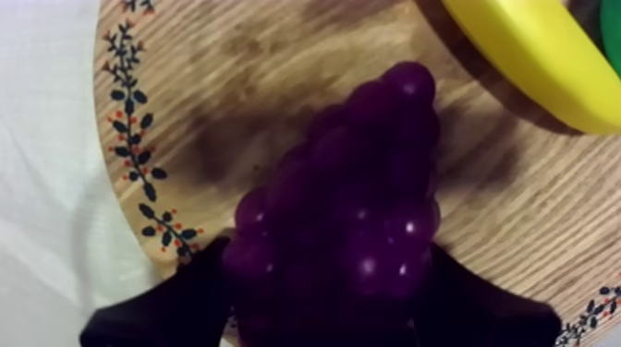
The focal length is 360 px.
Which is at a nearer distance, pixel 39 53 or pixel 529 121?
pixel 529 121

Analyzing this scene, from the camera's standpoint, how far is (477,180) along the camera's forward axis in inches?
5.51

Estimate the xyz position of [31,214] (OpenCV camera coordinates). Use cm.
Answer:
(-18.9, 2.6, 18.7)

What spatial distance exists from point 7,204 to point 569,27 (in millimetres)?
331

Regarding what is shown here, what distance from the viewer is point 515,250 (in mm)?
144

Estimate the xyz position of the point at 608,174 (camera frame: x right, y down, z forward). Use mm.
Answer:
(144, -1, 128)

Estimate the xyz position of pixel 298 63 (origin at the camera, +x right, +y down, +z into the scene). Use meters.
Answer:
(-0.005, -0.045, 0.138)

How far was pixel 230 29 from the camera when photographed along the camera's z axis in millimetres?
136

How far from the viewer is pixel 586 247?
137 mm

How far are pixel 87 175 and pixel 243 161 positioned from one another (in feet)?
0.32

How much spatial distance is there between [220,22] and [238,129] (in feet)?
0.15

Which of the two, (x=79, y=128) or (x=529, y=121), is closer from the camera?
(x=529, y=121)

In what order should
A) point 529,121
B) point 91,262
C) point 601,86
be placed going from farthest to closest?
point 91,262, point 529,121, point 601,86

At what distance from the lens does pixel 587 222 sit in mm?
135

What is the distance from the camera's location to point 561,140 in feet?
0.42

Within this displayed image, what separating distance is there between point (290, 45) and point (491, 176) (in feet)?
0.33

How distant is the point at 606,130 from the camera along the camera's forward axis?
102 mm

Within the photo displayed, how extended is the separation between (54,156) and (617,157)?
1.000 feet

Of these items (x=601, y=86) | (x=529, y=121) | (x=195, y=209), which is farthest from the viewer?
(x=195, y=209)

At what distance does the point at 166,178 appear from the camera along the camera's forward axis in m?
0.15

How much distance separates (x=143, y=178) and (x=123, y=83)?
0.147 ft

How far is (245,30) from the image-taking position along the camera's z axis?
13.6cm
